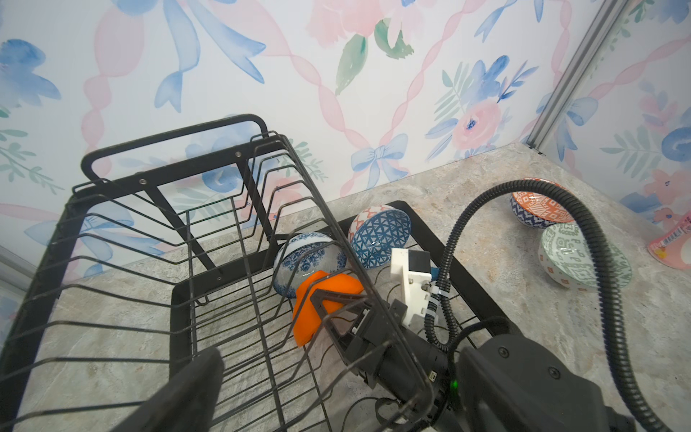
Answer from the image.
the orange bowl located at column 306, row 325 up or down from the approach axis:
down
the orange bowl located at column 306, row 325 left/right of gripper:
left
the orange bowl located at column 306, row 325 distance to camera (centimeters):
30.3
